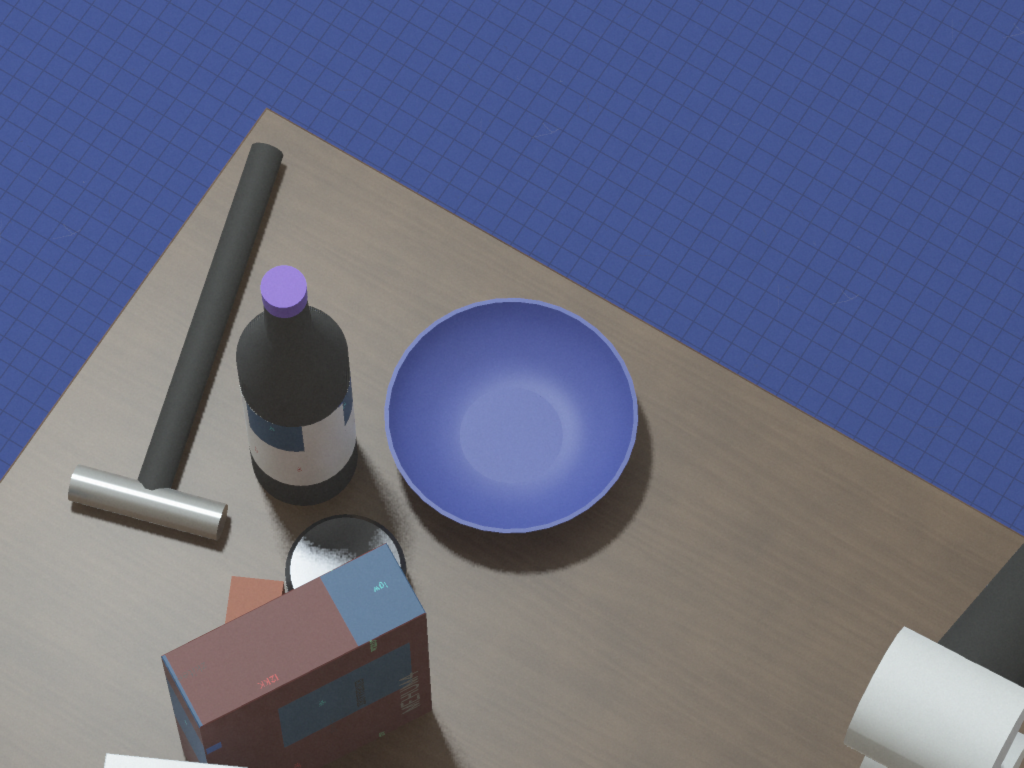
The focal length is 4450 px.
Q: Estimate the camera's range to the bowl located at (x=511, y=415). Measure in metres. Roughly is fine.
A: 3.2 meters
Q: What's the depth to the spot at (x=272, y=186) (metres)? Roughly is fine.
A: 3.2 meters
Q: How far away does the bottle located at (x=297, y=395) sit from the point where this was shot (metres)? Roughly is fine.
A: 3.0 meters
